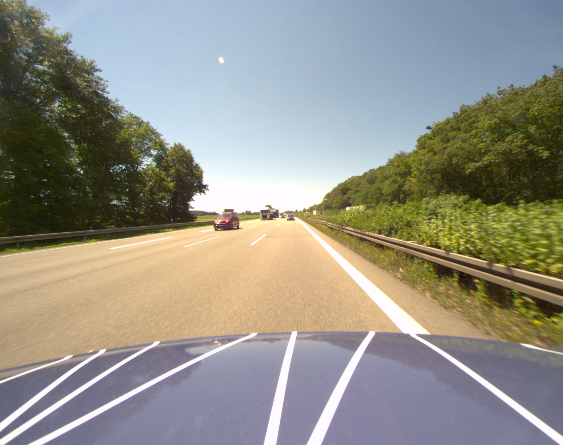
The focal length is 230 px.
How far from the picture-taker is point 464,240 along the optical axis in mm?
3674

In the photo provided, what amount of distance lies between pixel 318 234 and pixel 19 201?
22.8 meters

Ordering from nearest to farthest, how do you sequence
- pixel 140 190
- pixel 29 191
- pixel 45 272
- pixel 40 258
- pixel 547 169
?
pixel 45 272 < pixel 40 258 < pixel 29 191 < pixel 140 190 < pixel 547 169

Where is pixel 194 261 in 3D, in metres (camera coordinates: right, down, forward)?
(-3.15, 1.44, 8.71)

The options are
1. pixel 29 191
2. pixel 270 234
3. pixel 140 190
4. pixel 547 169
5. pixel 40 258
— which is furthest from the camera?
pixel 547 169

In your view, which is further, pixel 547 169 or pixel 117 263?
pixel 547 169

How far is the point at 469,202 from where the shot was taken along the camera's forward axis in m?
35.0

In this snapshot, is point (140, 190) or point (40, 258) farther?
point (140, 190)

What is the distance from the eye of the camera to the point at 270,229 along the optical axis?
25.1 metres

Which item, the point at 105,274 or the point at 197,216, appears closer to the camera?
the point at 105,274

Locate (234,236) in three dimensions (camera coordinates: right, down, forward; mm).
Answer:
(-3538, 1088, 17829)

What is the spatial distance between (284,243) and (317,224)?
1749cm

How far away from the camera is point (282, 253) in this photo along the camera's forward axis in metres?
9.61

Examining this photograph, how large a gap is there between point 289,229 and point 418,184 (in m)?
45.3

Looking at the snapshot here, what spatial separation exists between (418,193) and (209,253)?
61.0 m

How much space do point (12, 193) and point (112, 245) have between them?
1254cm

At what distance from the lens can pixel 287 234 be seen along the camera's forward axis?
59.5ft

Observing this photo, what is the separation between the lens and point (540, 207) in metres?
22.3

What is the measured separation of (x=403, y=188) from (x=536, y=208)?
34892 millimetres

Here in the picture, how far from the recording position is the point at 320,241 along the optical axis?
13.2 metres

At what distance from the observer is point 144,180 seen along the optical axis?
31154 millimetres

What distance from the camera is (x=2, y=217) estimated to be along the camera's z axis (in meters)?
18.7

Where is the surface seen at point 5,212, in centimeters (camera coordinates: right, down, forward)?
(-2070, -81, 1863)
